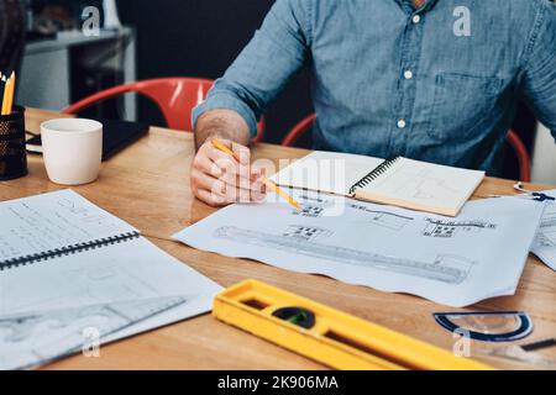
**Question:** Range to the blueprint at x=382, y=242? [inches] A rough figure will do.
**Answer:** 50 inches

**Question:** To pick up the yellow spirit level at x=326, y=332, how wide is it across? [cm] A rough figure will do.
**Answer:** 6 centimetres

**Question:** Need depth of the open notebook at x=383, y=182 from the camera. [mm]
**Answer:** 1506 millimetres

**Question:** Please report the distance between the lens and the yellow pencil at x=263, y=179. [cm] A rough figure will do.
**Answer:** 142 centimetres

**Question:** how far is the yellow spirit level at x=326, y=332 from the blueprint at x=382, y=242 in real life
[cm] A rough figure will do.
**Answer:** 25 centimetres

